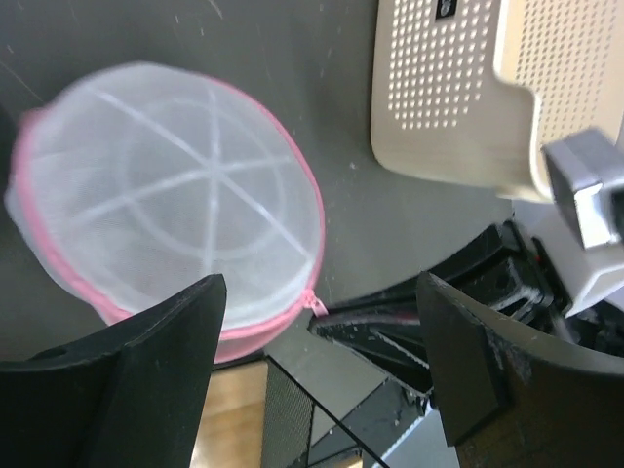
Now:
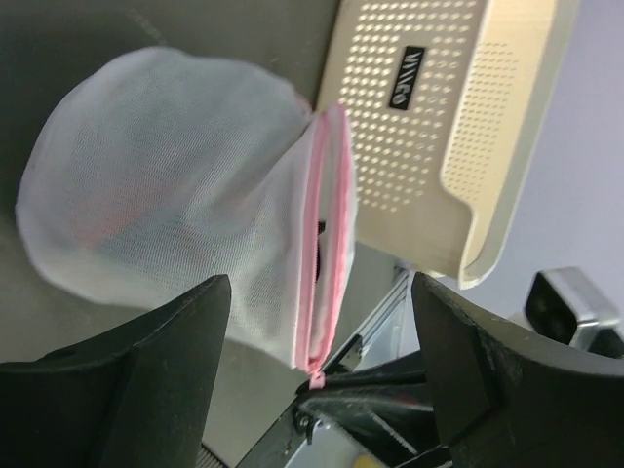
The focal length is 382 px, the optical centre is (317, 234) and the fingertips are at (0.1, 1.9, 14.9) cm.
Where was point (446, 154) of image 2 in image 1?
[497, 43]
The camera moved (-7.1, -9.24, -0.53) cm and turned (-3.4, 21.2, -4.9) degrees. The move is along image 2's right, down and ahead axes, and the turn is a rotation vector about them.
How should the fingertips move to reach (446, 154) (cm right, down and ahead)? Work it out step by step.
Match in image 1: (497, 43)
Lens distortion: small
Without the rotation = (497, 43) rotated by (3.4, -21.2, 4.9) degrees = (362, 44)
Disparity in y = 44 - 154 = -110 px
Pixels from centre = 44 - 234 = -190 px
Depth = (focal length × move down - pixels from centre × move ahead) / disparity = (382 × (-9.24) - (-190) × (-0.53)) / (-110) = (-3529.68 - 100.7) / (-110) = -3630.38 / (-110) = 33.0 cm
Right of the camera = (x - centre x) × depth / focal length = (446 - 317) × 33.0 / 382 = 11.1 cm
Down from the camera = (y - centre y) × depth / focal length = (154 - 234) × 33.0 / 382 = -6.9 cm
Offset = (right, down, depth) - fingertips = (11.1, -6.9, 33.0) - (0.1, 1.9, 14.9) = (11.0, -8.8, 18.1) cm
Between the fingers? no
